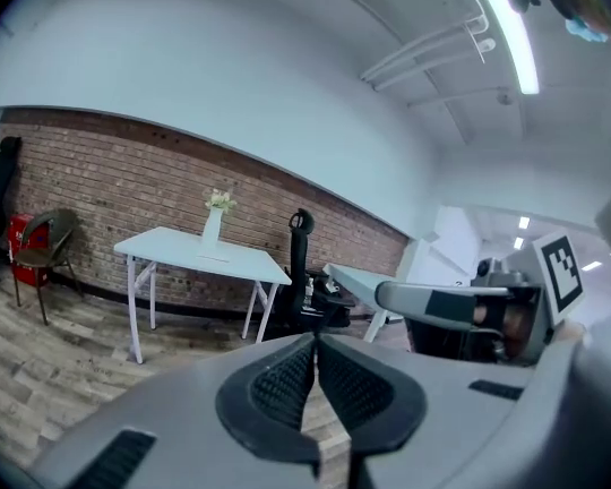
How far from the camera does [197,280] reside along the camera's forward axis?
1313 millimetres

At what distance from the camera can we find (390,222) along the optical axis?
6.554 feet

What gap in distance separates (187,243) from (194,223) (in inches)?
16.79

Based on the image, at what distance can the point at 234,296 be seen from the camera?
58.36 inches

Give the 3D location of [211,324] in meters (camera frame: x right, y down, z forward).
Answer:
(-0.843, 0.699, 1.331)

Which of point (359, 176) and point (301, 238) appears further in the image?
point (359, 176)

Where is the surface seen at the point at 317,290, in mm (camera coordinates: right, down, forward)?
(94, 369, 1338)

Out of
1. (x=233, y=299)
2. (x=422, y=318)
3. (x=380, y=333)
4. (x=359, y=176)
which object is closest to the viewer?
(x=422, y=318)

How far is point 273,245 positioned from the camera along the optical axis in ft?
5.079

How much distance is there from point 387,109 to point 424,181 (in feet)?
4.058

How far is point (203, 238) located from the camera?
964 mm

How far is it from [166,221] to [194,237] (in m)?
0.332

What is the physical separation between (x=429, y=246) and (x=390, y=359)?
10.415ft

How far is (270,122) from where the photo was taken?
116.9 centimetres

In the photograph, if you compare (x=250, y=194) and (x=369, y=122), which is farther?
(x=369, y=122)

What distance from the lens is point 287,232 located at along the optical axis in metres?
1.584

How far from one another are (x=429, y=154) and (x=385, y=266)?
1.938 metres

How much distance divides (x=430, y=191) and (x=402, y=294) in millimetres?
3104

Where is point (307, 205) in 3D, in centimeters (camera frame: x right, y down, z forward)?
(1.4, -37.4, 160.9)

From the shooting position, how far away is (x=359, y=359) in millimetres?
70

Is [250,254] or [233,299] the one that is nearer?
[250,254]

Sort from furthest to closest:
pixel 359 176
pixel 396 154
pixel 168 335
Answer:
pixel 396 154
pixel 359 176
pixel 168 335

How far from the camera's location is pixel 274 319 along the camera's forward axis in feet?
5.290
